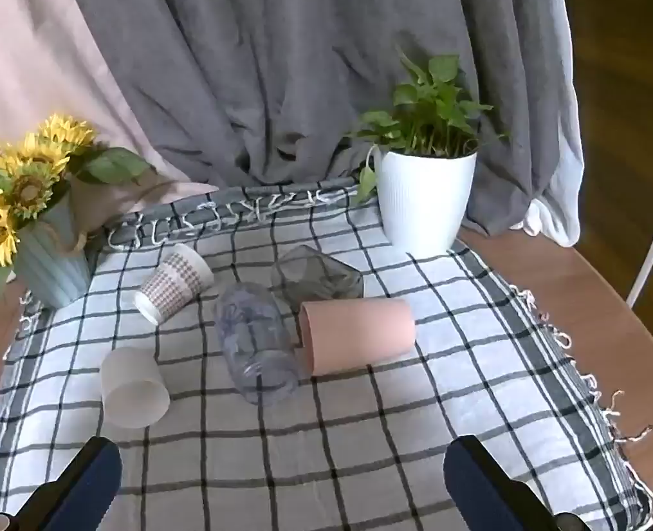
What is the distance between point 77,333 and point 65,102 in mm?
348

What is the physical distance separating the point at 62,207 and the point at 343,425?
0.454 meters

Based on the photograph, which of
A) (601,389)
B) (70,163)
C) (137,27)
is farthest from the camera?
(70,163)

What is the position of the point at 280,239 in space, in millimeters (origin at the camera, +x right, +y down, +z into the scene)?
(-70, -41, 604)

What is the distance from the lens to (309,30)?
1.531 ft

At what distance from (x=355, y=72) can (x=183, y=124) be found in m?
0.281

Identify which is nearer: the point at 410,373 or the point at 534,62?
the point at 410,373

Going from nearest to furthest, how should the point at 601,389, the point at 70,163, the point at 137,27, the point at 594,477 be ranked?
the point at 594,477
the point at 601,389
the point at 137,27
the point at 70,163

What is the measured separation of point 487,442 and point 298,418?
0.605ft

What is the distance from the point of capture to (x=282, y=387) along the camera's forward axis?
0.368 metres

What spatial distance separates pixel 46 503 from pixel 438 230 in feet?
1.735

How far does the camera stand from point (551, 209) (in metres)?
0.595

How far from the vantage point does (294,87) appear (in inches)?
20.24

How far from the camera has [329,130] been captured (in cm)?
58.2

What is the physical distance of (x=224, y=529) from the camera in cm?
26.5

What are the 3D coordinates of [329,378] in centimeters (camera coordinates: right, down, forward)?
(0.4, 11.4, 39.4)

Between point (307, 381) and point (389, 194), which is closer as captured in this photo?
point (307, 381)

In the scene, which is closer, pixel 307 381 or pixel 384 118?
pixel 307 381

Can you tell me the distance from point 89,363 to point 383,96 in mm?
583

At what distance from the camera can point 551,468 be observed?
289mm

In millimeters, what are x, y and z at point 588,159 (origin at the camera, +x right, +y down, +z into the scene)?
(411, -179, 506)

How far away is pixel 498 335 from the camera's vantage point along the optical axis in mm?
427

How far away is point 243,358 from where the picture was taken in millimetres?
346
